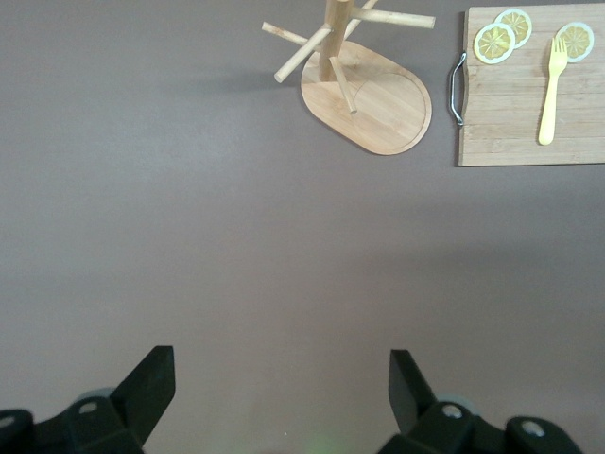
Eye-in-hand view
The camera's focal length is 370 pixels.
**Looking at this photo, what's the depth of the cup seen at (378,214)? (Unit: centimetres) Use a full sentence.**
I'd need a view that shows the cup, and this one doesn't.

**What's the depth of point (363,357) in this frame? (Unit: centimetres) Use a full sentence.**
Measured from the camera, point (363,357) is 66 cm away.

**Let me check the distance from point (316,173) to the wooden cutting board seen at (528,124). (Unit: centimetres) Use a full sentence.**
Between point (316,173) and the wooden cutting board seen at (528,124), the distance is 35 cm.

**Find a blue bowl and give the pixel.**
I'd need a view that shows the blue bowl, and this one doesn't.

